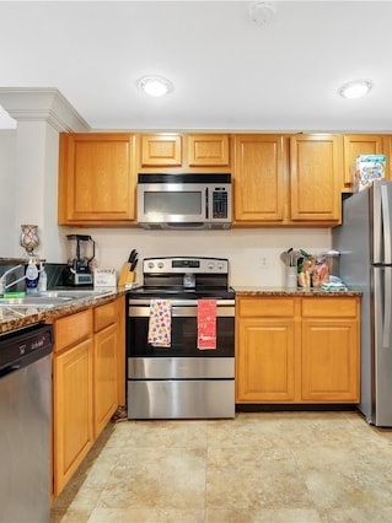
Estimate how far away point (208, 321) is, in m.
2.25
